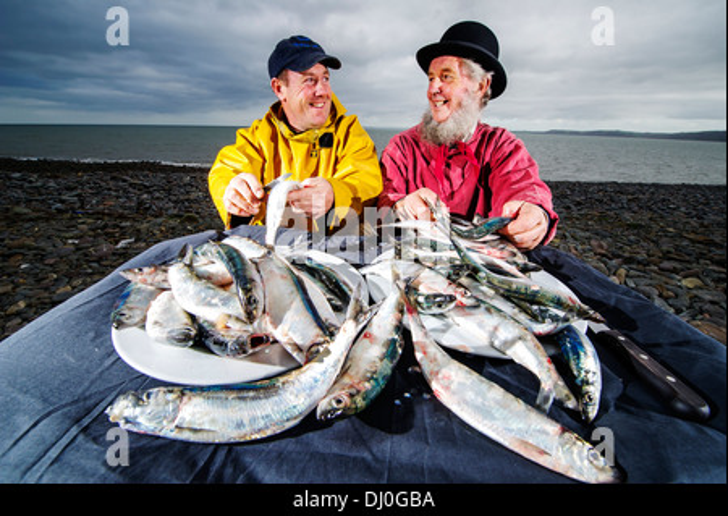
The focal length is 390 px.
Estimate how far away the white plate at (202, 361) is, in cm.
44.8
